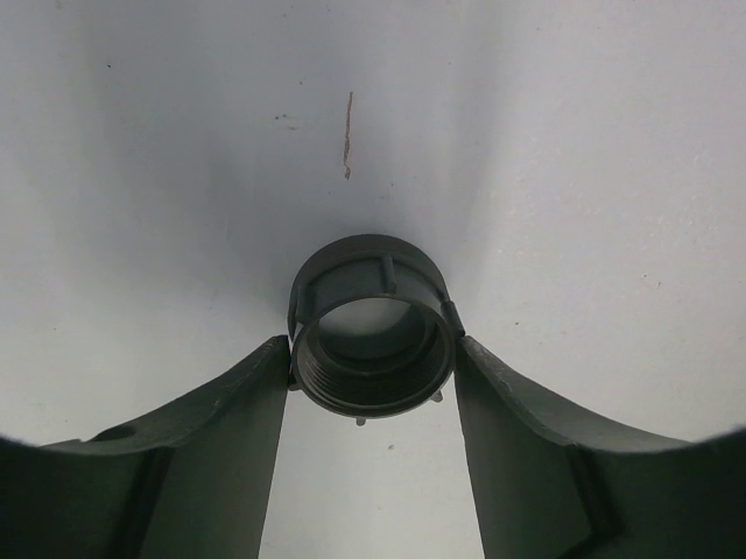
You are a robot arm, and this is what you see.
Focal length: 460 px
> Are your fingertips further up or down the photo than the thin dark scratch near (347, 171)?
down
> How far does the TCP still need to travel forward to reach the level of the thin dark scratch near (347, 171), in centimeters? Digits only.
3.4
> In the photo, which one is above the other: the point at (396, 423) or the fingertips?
the fingertips
